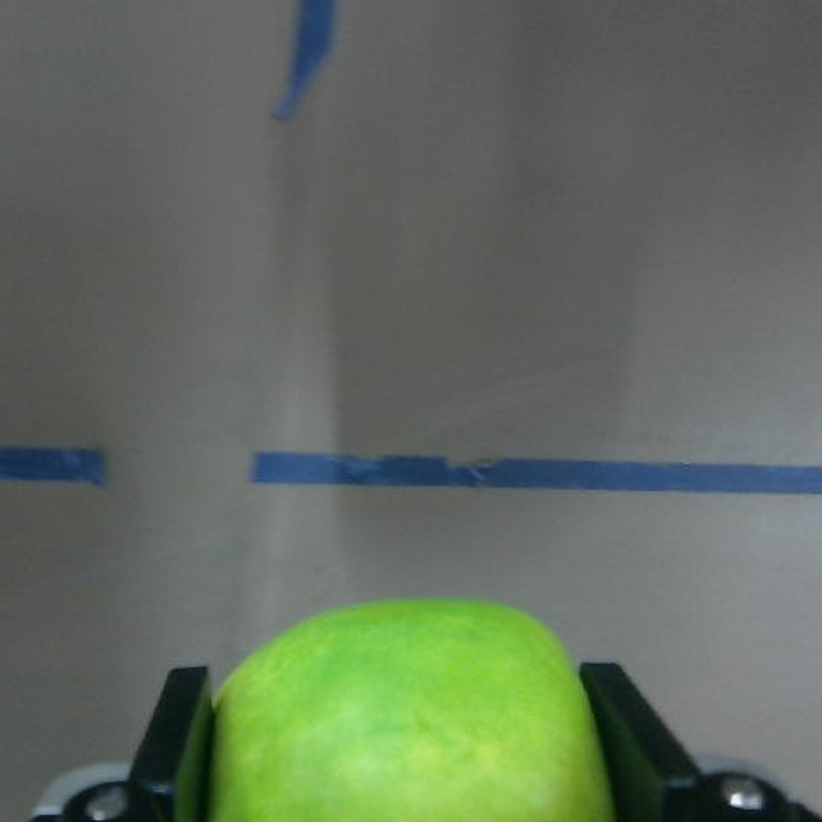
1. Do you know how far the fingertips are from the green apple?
~2.2 cm
